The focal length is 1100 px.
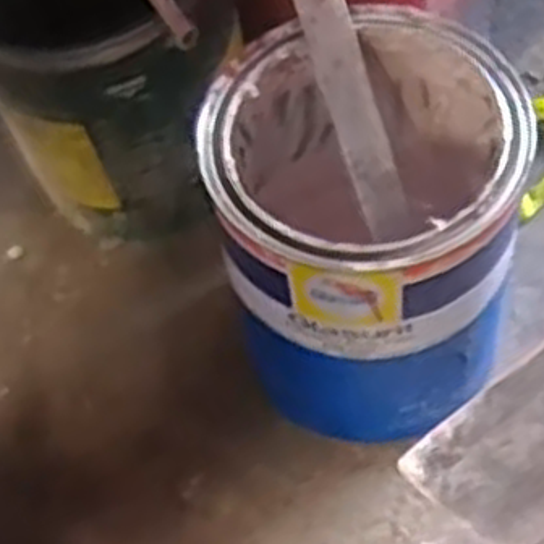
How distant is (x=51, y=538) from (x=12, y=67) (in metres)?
0.28

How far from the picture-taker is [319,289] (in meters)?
0.54

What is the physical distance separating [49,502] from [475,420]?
0.50 meters

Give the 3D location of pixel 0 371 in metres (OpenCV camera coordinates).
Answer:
(-0.183, 0.068, 0.748)

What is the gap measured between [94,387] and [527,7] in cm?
39.6

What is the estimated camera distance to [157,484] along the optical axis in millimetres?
697

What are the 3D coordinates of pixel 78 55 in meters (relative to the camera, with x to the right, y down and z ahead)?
(-0.107, -0.120, 0.628)

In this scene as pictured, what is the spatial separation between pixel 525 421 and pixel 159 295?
53.5cm

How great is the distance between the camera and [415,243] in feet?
1.68

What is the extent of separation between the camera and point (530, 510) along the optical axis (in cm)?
24.6

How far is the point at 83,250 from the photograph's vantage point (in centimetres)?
78.8

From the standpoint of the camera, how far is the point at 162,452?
710 millimetres

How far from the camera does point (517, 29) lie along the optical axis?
0.79 metres

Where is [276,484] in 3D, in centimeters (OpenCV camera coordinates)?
(0.3, 13.6, 69.5)

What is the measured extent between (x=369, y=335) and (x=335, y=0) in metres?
0.18

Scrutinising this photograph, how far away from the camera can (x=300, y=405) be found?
2.293 ft

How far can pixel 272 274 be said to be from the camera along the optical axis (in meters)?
0.55

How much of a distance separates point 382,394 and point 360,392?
1.4cm
